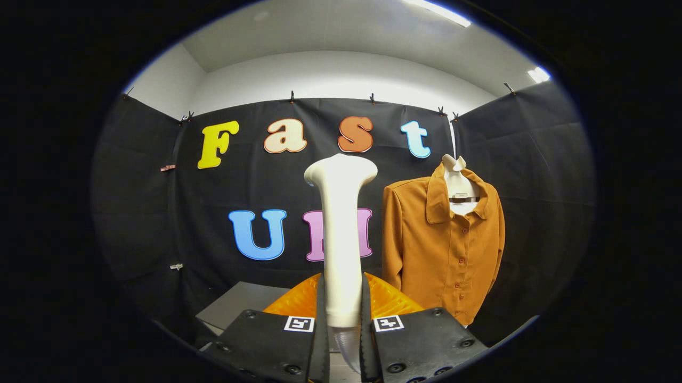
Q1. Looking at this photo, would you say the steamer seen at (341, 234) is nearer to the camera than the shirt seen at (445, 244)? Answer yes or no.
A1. Yes.

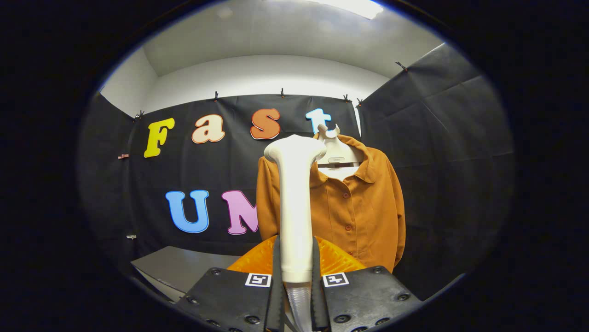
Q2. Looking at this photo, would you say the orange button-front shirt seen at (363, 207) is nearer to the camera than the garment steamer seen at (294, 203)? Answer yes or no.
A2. No.

